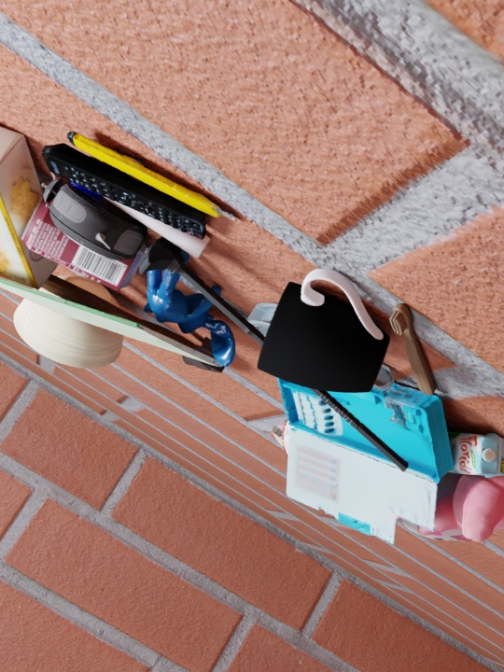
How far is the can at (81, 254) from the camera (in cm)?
88.1
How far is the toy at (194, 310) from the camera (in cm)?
92.0
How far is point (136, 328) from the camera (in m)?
1.085
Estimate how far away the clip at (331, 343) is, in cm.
84.1
